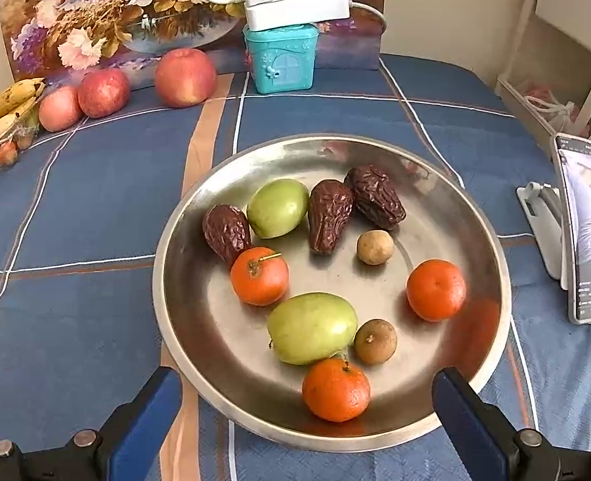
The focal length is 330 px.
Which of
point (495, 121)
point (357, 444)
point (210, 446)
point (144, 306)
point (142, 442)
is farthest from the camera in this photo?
point (495, 121)

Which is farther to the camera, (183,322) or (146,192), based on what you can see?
(146,192)

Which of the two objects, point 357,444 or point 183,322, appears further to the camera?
point 183,322

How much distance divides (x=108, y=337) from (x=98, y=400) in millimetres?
45

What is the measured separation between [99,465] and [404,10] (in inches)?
23.37

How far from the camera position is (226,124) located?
0.314 metres

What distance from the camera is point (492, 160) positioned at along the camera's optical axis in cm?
30.0

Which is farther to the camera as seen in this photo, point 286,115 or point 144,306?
point 286,115

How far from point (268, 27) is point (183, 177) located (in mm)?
194

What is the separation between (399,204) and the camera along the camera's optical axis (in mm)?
230

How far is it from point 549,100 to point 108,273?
628mm

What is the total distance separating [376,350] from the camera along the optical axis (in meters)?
0.167

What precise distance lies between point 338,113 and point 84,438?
0.344 metres

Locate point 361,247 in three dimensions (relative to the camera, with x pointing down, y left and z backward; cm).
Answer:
(0.4, -4.4, -21.4)

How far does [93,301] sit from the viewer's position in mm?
205

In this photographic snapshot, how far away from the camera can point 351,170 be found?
0.785ft

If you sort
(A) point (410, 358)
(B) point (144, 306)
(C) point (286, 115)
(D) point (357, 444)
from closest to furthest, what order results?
1. (D) point (357, 444)
2. (A) point (410, 358)
3. (B) point (144, 306)
4. (C) point (286, 115)

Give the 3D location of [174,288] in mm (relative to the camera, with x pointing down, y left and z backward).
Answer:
(28, 74, -186)

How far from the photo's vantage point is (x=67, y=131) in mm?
349

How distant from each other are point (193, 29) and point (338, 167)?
0.301 meters

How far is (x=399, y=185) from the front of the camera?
252 mm

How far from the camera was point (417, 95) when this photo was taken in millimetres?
373

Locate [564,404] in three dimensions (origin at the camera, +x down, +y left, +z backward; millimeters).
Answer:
(111, -195, -150)
